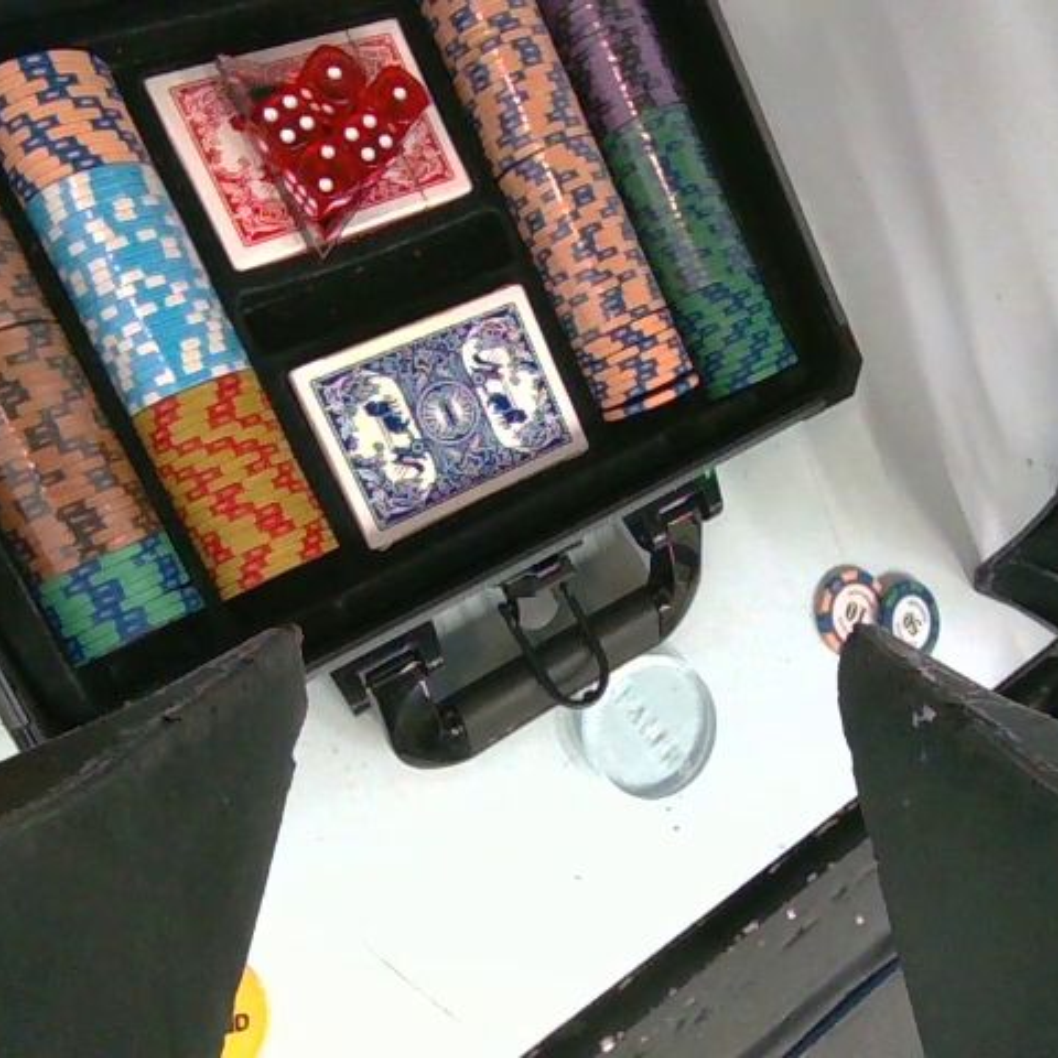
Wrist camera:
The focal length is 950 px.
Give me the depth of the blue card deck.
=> 32.9 cm.
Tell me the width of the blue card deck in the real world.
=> 8.9 cm
